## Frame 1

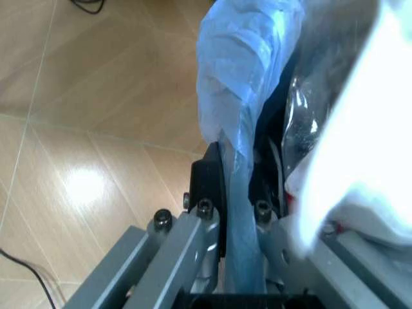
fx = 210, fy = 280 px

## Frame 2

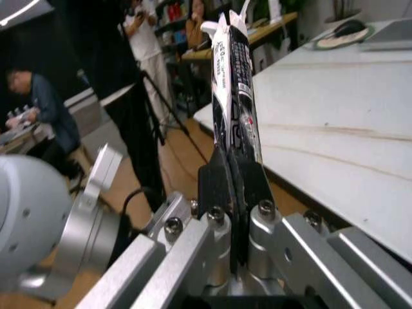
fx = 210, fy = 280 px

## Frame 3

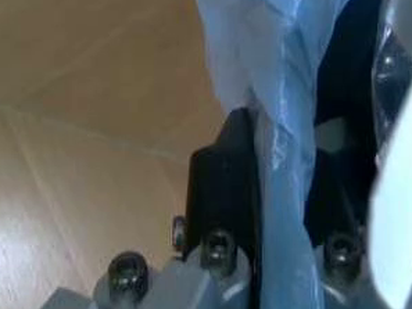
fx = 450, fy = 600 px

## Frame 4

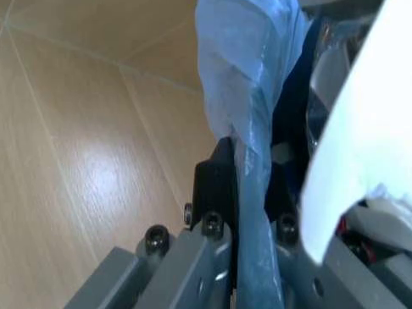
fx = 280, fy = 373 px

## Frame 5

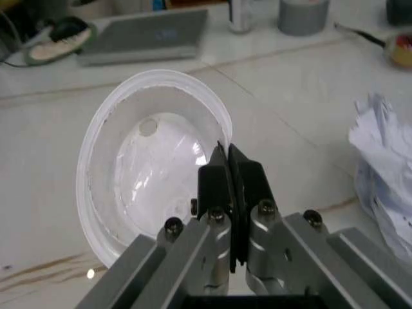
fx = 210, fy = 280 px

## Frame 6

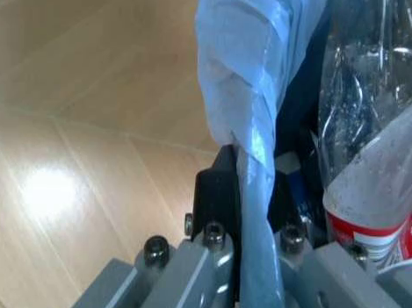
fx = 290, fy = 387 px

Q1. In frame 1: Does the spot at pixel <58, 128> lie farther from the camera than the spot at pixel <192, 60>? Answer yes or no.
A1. no

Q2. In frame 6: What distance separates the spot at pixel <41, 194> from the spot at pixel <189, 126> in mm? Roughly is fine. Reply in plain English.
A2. A string stretched from the spot at pixel <41, 194> to the spot at pixel <189, 126> would measure 431mm.

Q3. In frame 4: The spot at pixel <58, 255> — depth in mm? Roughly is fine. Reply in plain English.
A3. Looking through the camera, the spot at pixel <58, 255> is about 428mm away.

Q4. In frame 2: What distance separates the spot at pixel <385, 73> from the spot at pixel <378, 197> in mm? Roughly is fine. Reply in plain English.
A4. Taking depth into account, the spot at pixel <385, 73> and the spot at pixel <378, 197> are 391mm apart.

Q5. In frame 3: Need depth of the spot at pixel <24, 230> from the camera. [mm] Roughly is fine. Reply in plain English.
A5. In camera coordinates, the spot at pixel <24, 230> has a depth of 588mm.

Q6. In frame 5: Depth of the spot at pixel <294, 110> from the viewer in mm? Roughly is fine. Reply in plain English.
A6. The spot at pixel <294, 110> appears at a camera distance of 308mm.

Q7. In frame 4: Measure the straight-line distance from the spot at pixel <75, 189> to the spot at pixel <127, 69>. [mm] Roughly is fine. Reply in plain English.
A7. Straight-line distance, the spot at pixel <75, 189> to the spot at pixel <127, 69>: 176mm.

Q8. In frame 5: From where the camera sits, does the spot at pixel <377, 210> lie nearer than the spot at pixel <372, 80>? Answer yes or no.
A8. yes

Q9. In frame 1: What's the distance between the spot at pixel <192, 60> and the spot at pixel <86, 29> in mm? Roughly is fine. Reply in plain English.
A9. In the real scene, the spot at pixel <192, 60> and the spot at pixel <86, 29> are separated by 443mm, point to point.

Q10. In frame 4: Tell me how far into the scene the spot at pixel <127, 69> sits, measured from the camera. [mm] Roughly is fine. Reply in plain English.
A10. The spot at pixel <127, 69> appears at a camera distance of 496mm.

